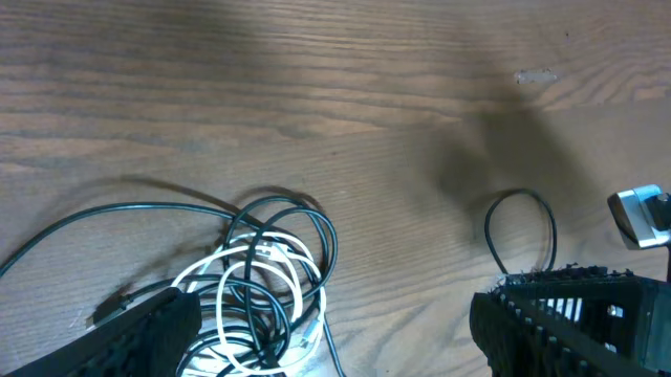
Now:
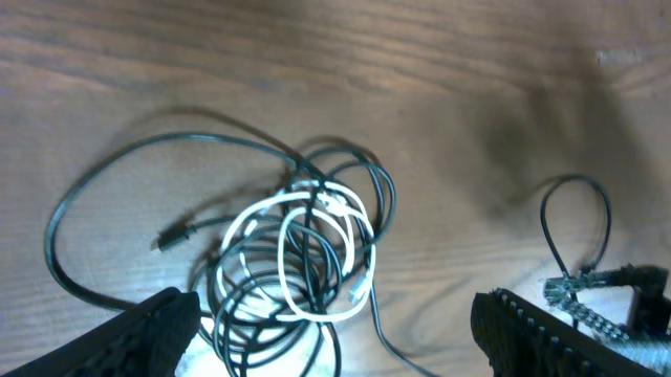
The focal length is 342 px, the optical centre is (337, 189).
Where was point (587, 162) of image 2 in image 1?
[524, 176]
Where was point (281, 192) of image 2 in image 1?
[220, 248]
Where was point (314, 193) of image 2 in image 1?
[252, 245]
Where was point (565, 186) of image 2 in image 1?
[507, 201]
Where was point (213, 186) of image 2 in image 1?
[149, 251]
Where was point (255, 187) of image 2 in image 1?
[194, 246]
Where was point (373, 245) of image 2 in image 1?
[322, 286]
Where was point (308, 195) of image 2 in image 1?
[247, 248]
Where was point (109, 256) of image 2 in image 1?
[39, 339]
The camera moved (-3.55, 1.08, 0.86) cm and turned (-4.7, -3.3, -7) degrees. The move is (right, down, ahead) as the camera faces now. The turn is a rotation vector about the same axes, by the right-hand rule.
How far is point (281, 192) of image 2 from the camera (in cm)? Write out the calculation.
Match in image 1: (220, 248)
Lens distortion: small
With the camera's turn undone = (220, 248) rotated by (4.7, 3.3, 7) degrees = (238, 206)
Parallax in x = 238 - 281 = -43 px
Pixels from centre = 238 - 337 = -99 px
Depth = (focal length * move right - pixels from centre * move ahead) / parallax = (342 * (-3.55) - (-99) * 0.86) / (-43) = (-1214.1 - (-85.14)) / (-43) = -1128.96 / (-43) = 26.3 cm
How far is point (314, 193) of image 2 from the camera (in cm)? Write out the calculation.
Match in image 1: (252, 245)
Lens distortion: small
With the camera's turn undone = (252, 245) rotated by (4.7, 3.3, 7) degrees = (269, 207)
Parallax in x = 269 - 314 = -45 px
Pixels from centre = 269 - 337 = -68 px
Depth = (focal length * move right - pixels from centre * move ahead) / parallax = (342 * (-3.55) - (-68) * 0.86) / (-45) = (-1214.1 - (-58.48)) / (-45) = -1155.62 / (-45) = 25.7 cm
